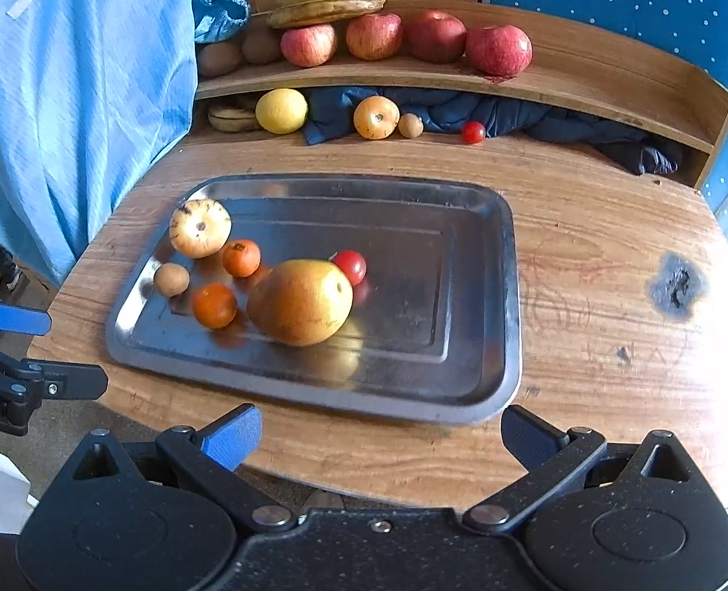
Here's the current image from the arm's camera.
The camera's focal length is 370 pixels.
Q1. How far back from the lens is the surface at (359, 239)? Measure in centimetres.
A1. 29.3 cm

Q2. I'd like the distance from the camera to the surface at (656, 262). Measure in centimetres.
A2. 25.2 cm

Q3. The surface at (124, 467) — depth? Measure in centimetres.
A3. 6.2 cm

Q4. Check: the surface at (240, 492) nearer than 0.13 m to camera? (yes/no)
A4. Yes

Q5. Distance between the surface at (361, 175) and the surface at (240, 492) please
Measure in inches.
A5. 11.7 in

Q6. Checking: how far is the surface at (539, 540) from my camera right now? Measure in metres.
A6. 0.044 m

